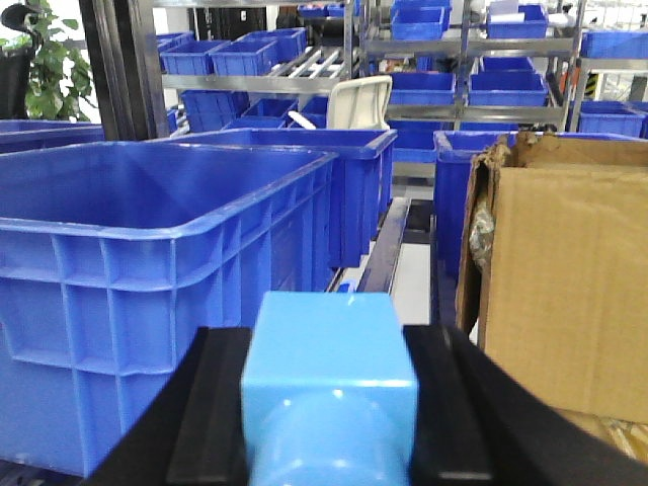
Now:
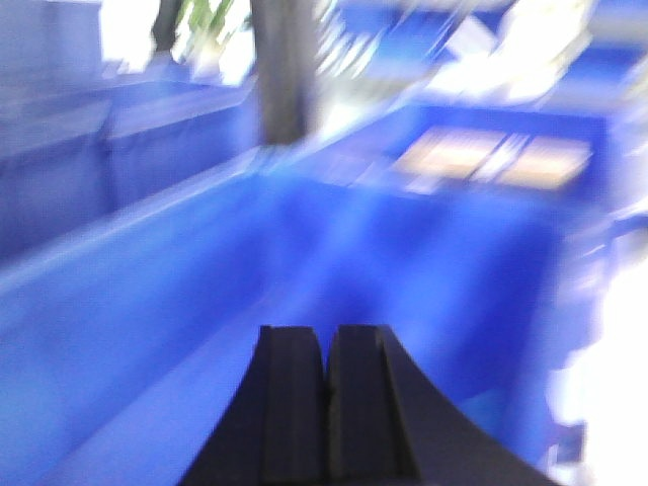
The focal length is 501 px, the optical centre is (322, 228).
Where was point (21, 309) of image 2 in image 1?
out of view
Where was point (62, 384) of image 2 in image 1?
out of view
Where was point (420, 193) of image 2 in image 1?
[231, 145]
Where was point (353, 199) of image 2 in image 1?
[184, 157]
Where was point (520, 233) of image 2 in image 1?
[298, 162]
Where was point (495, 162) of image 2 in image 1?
hidden
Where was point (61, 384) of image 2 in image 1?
out of view
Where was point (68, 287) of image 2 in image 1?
out of view
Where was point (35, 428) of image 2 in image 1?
out of view
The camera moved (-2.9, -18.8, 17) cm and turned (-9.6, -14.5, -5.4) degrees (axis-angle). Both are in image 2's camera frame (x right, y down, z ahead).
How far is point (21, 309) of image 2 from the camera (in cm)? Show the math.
Same point in image 1: out of view, so can't triangulate
Estimated depth ≈ 32.3 cm
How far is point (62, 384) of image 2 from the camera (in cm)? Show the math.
Same point in image 1: out of view, so can't triangulate
Estimated depth ≈ 36.5 cm
